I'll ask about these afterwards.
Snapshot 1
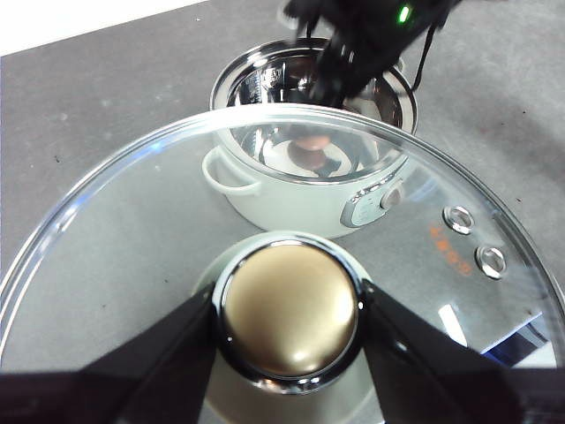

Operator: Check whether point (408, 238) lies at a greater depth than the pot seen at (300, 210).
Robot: yes
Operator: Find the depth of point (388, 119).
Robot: approx. 19.8 inches
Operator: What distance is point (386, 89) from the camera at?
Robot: approx. 19.7 inches
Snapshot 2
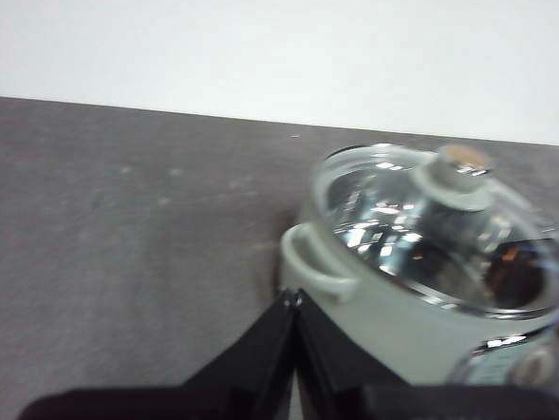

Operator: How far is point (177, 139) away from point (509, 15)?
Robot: approx. 25.6 inches
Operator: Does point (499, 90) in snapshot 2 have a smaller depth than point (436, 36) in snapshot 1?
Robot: no
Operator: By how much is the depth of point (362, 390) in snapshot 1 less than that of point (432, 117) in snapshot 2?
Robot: 30.4 inches
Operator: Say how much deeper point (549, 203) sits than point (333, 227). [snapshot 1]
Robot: approx. 3.8 inches
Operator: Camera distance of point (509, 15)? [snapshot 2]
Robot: approx. 31.5 inches
